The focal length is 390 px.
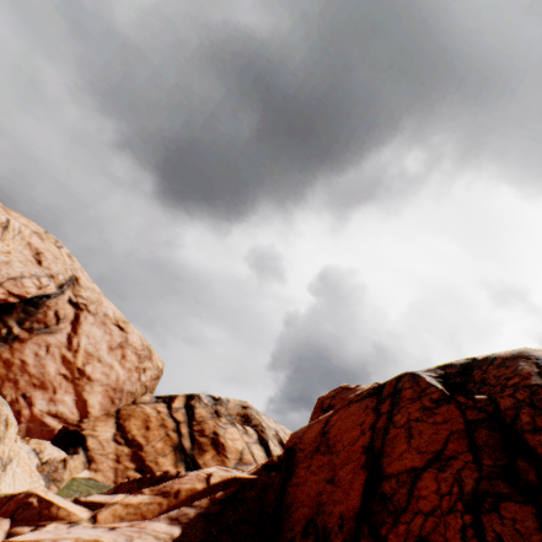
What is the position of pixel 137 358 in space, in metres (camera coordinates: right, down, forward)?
(-15.02, 9.85, 42.32)

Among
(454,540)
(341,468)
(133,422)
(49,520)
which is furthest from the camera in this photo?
(133,422)

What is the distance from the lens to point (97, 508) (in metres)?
16.6

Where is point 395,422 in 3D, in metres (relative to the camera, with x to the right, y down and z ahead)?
(4.24, 5.26, 13.59)

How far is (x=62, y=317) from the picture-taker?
37.0 meters

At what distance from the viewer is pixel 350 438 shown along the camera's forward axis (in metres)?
14.5

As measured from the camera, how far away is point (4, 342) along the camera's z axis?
108 ft

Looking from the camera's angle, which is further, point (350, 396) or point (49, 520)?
point (350, 396)

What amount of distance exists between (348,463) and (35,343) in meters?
32.4

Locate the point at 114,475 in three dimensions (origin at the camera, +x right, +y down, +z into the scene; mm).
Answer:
(-13277, 17385, 31384)

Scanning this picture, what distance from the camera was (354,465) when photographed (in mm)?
13216

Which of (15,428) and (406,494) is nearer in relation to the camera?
(406,494)

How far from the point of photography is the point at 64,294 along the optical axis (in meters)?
37.2

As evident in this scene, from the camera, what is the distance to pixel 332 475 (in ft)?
44.9

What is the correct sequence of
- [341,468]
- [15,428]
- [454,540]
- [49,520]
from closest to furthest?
[454,540] < [341,468] < [49,520] < [15,428]

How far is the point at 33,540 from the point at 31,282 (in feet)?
96.8

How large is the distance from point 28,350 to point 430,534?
35918 mm

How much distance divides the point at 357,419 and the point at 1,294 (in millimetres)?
31731

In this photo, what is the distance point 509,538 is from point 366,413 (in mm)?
6598

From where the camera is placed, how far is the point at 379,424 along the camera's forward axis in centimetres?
1400

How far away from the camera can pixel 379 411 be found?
14828mm

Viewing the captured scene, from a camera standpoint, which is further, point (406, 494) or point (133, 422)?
point (133, 422)

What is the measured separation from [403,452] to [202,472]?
414 inches
